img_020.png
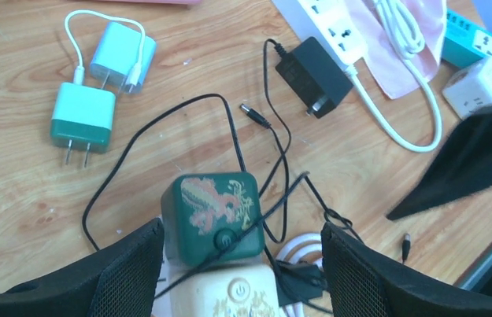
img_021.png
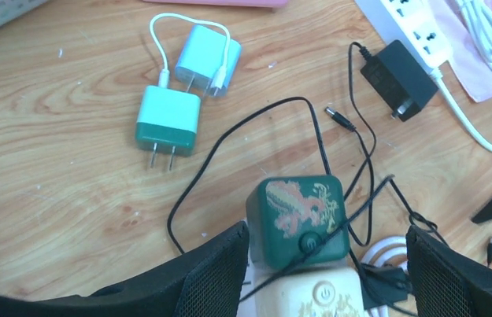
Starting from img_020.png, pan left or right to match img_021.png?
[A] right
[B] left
[B]
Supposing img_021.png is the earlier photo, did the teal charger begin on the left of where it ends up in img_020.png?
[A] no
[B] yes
[A]
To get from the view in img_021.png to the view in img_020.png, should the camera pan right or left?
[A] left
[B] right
[B]
